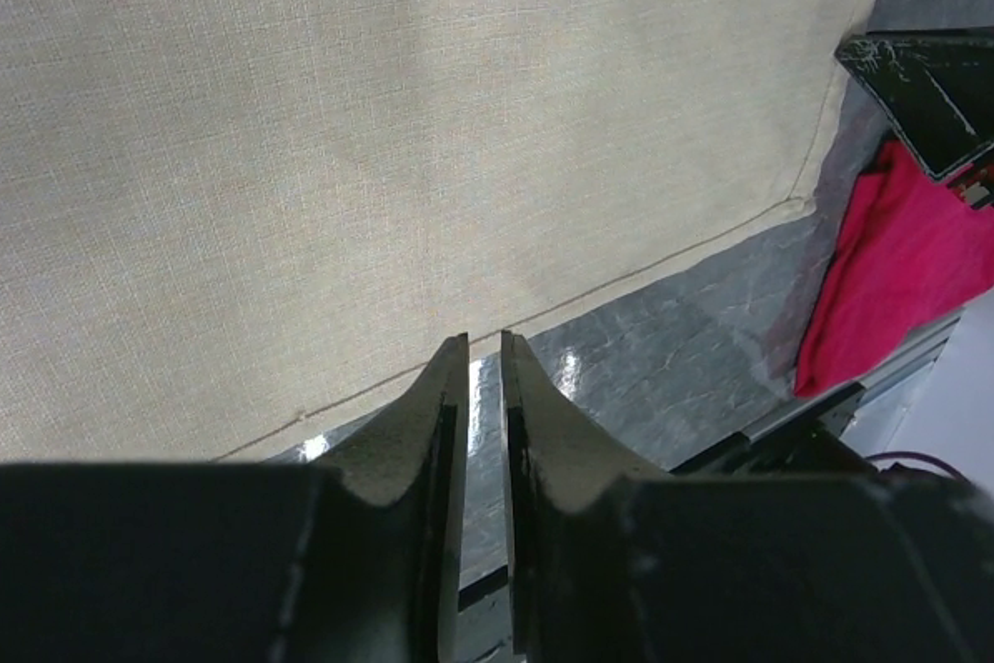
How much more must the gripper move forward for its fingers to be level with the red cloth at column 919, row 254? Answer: The red cloth at column 919, row 254 is 8.3 in ahead.
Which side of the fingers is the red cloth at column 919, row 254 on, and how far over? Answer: 11.9 in right, more or less.
